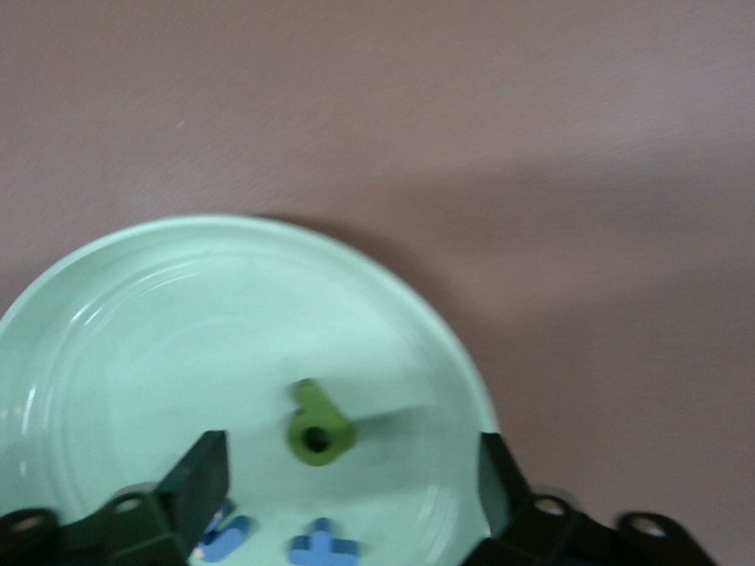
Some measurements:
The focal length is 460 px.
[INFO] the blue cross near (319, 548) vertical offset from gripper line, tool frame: 49 mm down
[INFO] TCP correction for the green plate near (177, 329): 70 mm left, 44 mm up
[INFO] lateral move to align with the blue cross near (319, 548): 16 mm left
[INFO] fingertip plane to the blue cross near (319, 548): 21 mm
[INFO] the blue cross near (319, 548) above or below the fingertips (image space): below
